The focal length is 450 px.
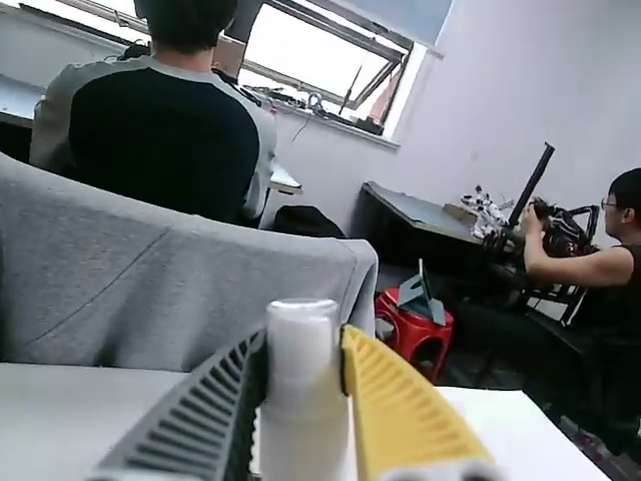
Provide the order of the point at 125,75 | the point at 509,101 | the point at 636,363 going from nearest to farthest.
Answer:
the point at 125,75 → the point at 636,363 → the point at 509,101

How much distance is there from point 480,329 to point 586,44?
1.731 metres

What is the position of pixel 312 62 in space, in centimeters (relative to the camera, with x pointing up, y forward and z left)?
(85.6, 215.9, 4.1)

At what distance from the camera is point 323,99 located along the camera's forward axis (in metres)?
2.243

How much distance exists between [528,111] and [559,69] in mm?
264

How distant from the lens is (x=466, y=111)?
2409 millimetres

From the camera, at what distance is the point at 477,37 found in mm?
2266

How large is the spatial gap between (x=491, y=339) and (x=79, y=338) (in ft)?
5.367

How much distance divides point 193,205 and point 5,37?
1361 mm

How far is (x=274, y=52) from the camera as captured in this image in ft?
6.865

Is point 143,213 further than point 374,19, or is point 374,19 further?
point 374,19

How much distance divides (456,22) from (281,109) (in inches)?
37.64

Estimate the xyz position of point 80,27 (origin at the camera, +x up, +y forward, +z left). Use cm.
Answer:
(81.1, 171.0, 91.0)

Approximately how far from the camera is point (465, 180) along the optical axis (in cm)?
256.7

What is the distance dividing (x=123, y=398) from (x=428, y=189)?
2255mm

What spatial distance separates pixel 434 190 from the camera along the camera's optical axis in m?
2.536

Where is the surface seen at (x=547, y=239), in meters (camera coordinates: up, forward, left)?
(0.010, 1.883, -0.937)

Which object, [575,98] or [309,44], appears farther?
[575,98]

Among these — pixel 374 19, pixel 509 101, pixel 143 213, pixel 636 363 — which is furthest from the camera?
pixel 509 101

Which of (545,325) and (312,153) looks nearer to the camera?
(545,325)

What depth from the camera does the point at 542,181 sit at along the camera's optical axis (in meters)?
2.701

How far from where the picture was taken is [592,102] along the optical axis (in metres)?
2.582

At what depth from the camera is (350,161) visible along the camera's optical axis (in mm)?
2333
